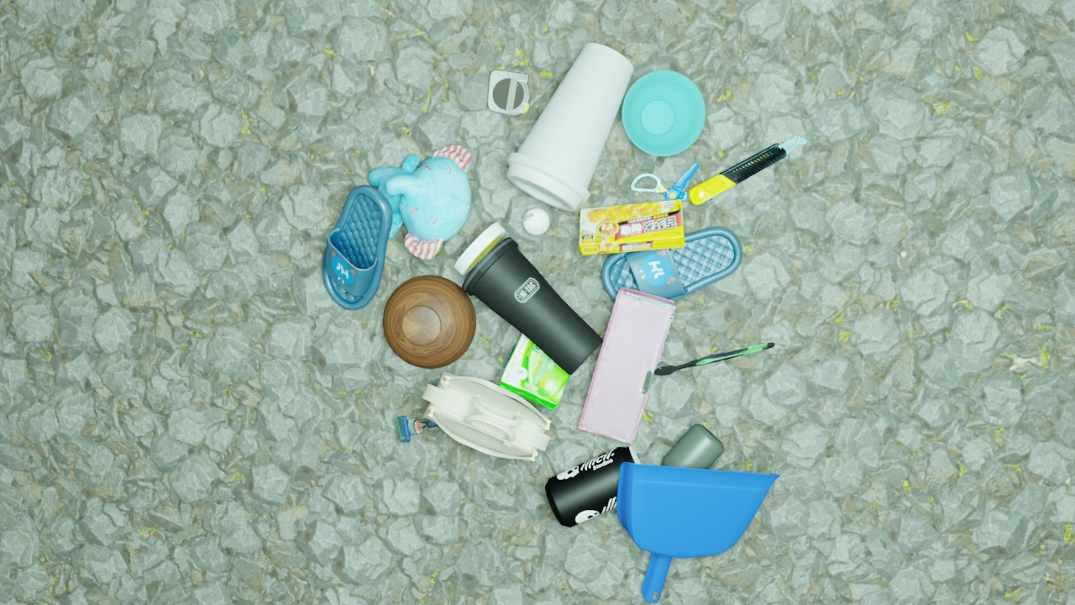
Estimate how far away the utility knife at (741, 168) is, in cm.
115.1
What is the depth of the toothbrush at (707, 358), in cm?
118.2
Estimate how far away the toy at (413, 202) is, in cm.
115.3
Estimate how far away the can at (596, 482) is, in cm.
117.3
